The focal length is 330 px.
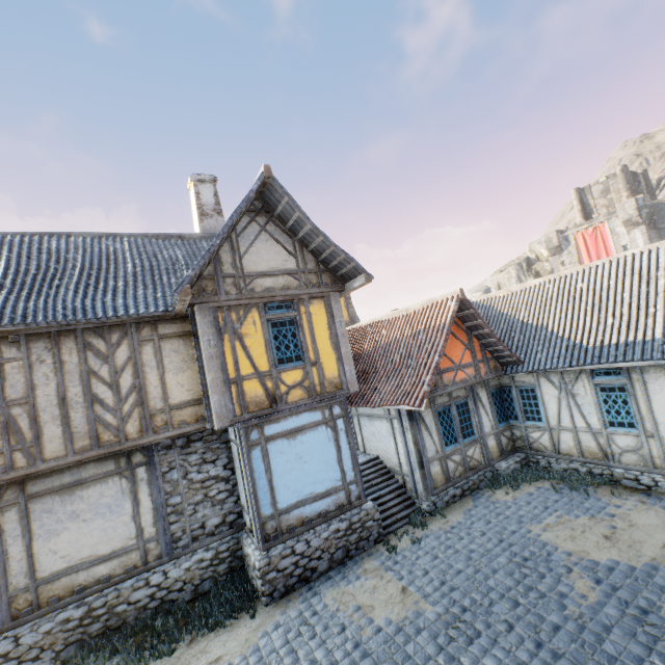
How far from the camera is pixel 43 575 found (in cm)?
708

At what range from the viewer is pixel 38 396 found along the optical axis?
7.07 meters

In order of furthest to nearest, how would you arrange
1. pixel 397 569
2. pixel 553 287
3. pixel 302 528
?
1. pixel 553 287
2. pixel 302 528
3. pixel 397 569

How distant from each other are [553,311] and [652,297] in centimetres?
259

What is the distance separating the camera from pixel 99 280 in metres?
8.58

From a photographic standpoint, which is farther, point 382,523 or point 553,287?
point 553,287

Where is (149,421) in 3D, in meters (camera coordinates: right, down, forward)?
(-4.36, 2.11, 7.90)

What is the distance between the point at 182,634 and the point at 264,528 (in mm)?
2498

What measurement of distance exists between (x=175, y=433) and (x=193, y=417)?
1.82ft

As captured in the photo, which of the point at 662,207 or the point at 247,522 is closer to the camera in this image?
the point at 247,522

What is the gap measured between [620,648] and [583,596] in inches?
40.9

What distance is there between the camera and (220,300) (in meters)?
8.20

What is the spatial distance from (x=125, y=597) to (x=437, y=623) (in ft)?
22.2

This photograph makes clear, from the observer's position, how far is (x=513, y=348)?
11922 mm

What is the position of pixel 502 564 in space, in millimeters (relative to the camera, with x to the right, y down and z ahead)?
(3662, 5006, 7168)

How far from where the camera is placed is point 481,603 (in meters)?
6.28

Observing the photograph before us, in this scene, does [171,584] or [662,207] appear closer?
[171,584]

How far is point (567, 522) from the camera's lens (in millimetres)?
8156

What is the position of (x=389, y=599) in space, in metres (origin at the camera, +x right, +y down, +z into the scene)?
(1.17, 5.49, 6.85)

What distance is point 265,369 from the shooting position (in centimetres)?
856

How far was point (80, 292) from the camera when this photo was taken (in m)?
7.98

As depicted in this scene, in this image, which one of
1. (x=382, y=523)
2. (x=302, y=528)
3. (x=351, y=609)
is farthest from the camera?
(x=382, y=523)

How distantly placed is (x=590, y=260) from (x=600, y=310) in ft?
115
